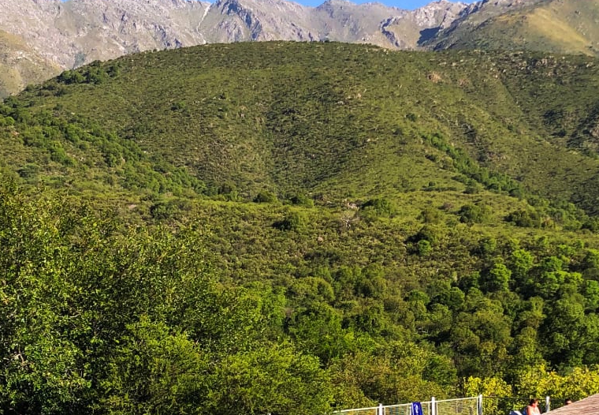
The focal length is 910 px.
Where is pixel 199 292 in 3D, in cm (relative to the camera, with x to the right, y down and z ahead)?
(-226, 193, 2071)

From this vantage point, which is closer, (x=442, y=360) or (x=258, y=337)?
(x=258, y=337)

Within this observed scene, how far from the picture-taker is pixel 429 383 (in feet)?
95.5

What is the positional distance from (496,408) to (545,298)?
2290cm

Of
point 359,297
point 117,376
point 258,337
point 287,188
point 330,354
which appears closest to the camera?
point 117,376

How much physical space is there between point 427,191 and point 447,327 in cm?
2867

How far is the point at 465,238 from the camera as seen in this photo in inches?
2287

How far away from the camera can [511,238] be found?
57.2m

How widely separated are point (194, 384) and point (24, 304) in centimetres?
380

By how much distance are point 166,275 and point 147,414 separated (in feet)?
12.9

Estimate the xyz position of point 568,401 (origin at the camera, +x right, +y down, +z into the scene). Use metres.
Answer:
(7.94, 5.73, 26.54)

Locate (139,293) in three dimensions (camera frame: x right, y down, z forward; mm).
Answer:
(-3438, 1838, 19599)

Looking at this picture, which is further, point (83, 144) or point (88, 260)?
point (83, 144)

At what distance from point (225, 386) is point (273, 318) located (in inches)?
827

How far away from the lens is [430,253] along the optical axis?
187 feet

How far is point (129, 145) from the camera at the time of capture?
80.2 meters

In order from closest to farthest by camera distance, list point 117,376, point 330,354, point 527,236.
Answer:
point 117,376
point 330,354
point 527,236

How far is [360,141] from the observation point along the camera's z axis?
3121 inches

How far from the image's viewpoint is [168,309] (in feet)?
64.9

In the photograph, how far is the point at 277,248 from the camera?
5695 cm

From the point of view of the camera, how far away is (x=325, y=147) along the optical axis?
80187 millimetres

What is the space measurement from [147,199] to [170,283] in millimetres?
42327
